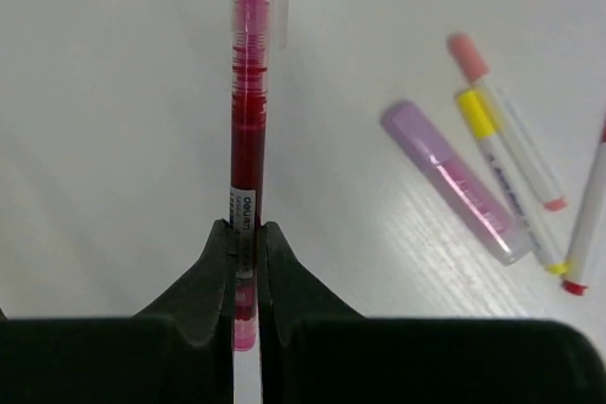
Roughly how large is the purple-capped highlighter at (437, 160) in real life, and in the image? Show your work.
Physical span ≈ 12.2 cm
Edge pixels: (391, 107), (520, 257)
Span in pixels = sqrt((520 - 391)^2 + (257 - 107)^2) = 198 px
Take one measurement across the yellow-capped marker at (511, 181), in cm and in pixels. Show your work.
Physical span ≈ 12.3 cm
Edge pixels: (465, 92), (559, 274)
Span in pixels = sqrt((559 - 465)^2 + (274 - 92)^2) = 205 px
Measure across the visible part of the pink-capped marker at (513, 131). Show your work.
Physical span ≈ 12.4 cm
Edge pixels: (457, 34), (558, 209)
Span in pixels = sqrt((558 - 457)^2 + (209 - 34)^2) = 202 px
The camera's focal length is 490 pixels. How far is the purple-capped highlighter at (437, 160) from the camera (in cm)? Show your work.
Distance from the camera = focal length * physical span / span in pixels = 490 * 12.2 / 198 = 30.2 cm
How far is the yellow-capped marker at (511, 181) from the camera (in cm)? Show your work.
Distance from the camera = focal length * physical span / span in pixels = 490 * 12.3 / 205 = 29.4 cm
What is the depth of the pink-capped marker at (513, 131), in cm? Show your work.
Distance from the camera = focal length * physical span / span in pixels = 490 * 12.4 / 202 = 30.1 cm
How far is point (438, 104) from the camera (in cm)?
31.1
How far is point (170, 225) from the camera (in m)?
0.352
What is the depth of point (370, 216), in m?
0.318
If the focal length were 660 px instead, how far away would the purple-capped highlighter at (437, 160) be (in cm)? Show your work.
Distance from the camera = focal length * physical span / span in pixels = 660 * 12.2 / 198 = 40.7 cm
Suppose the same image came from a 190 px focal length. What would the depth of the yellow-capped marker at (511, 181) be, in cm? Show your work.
Distance from the camera = focal length * physical span / span in pixels = 190 * 12.3 / 205 = 11.4 cm
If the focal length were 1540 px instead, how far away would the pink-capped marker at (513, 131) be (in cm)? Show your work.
Distance from the camera = focal length * physical span / span in pixels = 1540 * 12.4 / 202 = 94.5 cm
